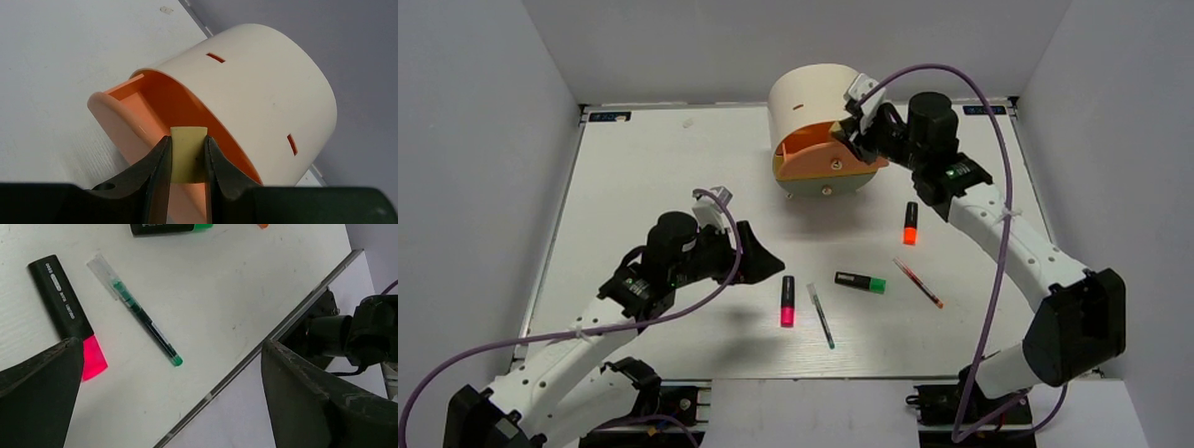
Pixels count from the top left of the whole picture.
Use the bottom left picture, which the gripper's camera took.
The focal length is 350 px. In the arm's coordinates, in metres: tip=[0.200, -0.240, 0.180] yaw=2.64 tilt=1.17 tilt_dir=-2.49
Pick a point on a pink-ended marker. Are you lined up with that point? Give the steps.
Pink-ended marker: at (66, 317)
Where the gripper would land if it went straight down: (28, 346)
Offset right in the image ~ 0.023 m
Offset up in the image ~ 0.023 m
Image right, in the arm's axes = (cos(yaw), sin(yaw)) = (cos(2.64), sin(2.64)) = (-0.877, 0.481)
Image up, in the arm's axes = (-sin(yaw), cos(yaw)) = (-0.481, -0.877)
Move = offset right * image right + offset up * image up = 0.023 * (-0.877, 0.481) + 0.023 * (-0.481, -0.877) = (-0.031, -0.009) m
Target = tip + move = (0.200, -0.240) + (-0.031, -0.009) = (0.169, -0.249) m
Distance to move = sqrt((-0.031)**2 + (-0.009)**2) = 0.032 m
Lined up (within 0.02 m)? 0.032 >= 0.02, so no
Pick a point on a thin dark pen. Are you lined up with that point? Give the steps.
Thin dark pen: at (135, 310)
Where the gripper would land if it went straight down: (28, 346)
Offset right in the image ~ 0.094 m
Offset up in the image ~ 0.034 m
Image right, in the arm's axes = (cos(yaw), sin(yaw)) = (cos(2.64), sin(2.64)) = (-0.877, 0.481)
Image up, in the arm's axes = (-sin(yaw), cos(yaw)) = (-0.481, -0.877)
Move = offset right * image right + offset up * image up = 0.094 * (-0.877, 0.481) + 0.034 * (-0.481, -0.877) = (-0.099, 0.015) m
Target = tip + move = (0.200, -0.240) + (-0.099, 0.015) = (0.101, -0.225) m
Distance to move = sqrt((-0.099)**2 + 0.015**2) = 0.100 m
Lined up (within 0.02 m)? 0.100 >= 0.02, so no
